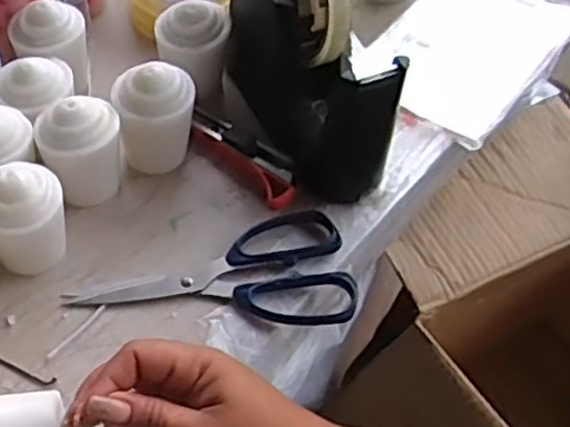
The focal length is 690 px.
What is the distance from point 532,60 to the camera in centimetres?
65.0

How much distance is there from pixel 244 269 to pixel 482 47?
0.36 meters

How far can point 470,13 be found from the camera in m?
0.69

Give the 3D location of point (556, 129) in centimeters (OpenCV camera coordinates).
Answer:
(23.7, -7.2, 70.4)

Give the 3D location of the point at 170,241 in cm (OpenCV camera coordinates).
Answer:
(-8.0, 1.9, 47.2)

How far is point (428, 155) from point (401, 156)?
0.84 inches

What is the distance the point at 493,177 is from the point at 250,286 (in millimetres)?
311

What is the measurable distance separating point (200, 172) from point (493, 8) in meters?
0.31

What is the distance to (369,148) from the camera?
0.48m

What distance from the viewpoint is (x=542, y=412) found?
0.75m

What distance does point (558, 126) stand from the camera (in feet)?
2.32

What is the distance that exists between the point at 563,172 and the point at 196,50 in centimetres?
36.0

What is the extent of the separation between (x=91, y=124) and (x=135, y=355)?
7.33 inches

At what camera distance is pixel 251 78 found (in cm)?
54.7

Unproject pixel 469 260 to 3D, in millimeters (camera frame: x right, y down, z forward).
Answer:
(148, 42, 622)

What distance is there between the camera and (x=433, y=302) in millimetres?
597

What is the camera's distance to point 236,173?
1.695 feet

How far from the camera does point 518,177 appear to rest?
2.227 ft
